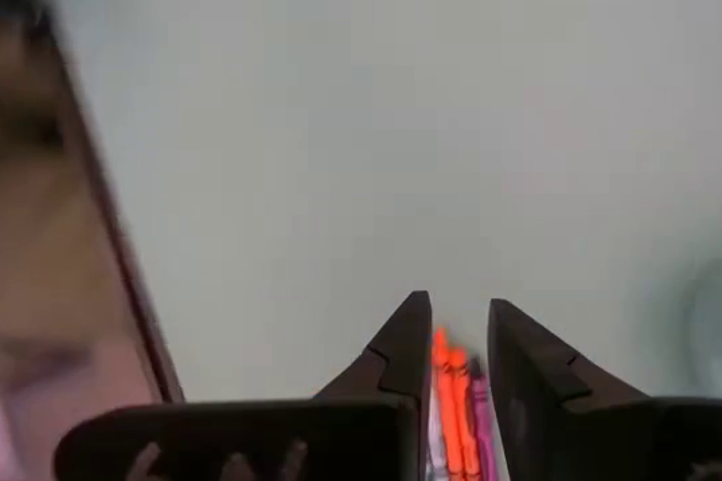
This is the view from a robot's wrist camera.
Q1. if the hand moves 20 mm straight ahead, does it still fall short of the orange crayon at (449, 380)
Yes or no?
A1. Yes.

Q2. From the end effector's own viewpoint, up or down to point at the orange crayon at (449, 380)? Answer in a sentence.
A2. For the fingers to point right at the orange crayon at (449, 380), the wrist-cam view says move down.

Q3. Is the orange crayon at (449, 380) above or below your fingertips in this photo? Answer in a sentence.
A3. The orange crayon at (449, 380) appears below the fingertips in the photo.

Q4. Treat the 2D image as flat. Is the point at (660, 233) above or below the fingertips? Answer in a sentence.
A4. The point at (660, 233) appears above the fingertips in the 2D image.

